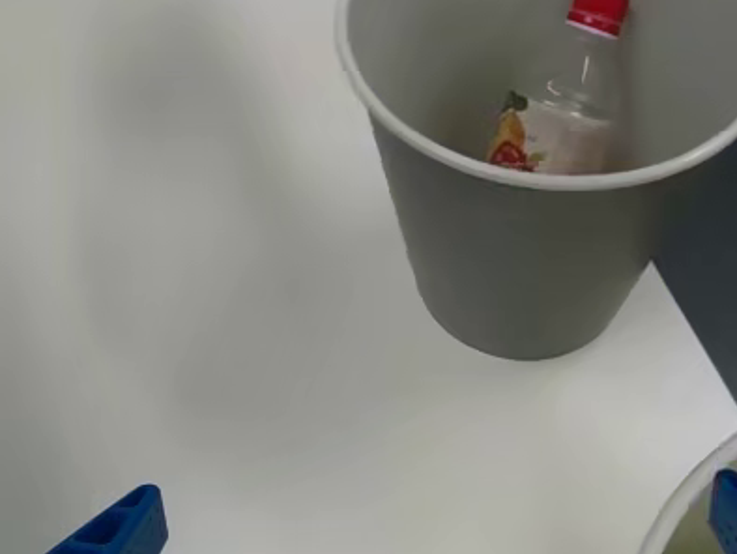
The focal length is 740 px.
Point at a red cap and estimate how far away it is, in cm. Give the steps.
Pixel: (593, 8)
Edges: (573, 0), (624, 19)
Size in the image = √((624 - 573)² + (19 - 0)²) = 54 px
Actual size ≈ 3.1 cm
Depth = focal length · actual size / size in the image = 740 · 3.1 / 54 = 42.5 cm
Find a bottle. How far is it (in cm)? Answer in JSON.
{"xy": [571, 103], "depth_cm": 43.0}
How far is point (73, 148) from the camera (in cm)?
61.1
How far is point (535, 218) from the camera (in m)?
0.322
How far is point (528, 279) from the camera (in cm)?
38.5
